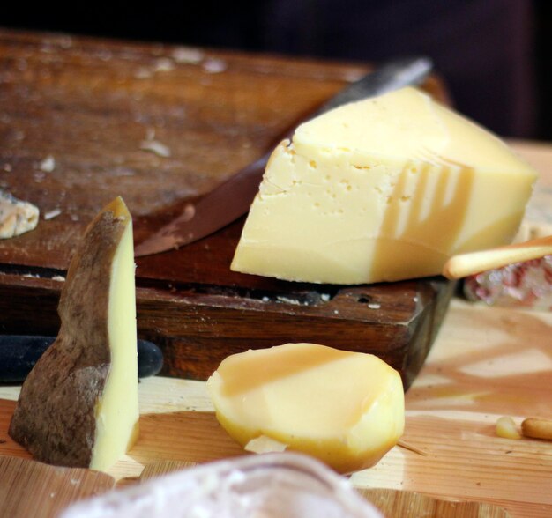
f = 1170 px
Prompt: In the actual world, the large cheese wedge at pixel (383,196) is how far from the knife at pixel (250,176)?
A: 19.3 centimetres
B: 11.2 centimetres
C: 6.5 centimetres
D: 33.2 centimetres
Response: B

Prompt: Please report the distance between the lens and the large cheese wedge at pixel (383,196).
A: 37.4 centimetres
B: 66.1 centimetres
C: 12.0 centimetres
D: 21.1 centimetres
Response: B

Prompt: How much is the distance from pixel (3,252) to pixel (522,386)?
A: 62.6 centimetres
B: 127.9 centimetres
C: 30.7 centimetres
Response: C

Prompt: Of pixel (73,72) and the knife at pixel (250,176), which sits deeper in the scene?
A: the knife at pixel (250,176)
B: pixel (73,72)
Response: B

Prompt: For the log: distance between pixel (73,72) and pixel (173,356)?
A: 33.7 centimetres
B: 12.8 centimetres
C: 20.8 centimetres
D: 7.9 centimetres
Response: A

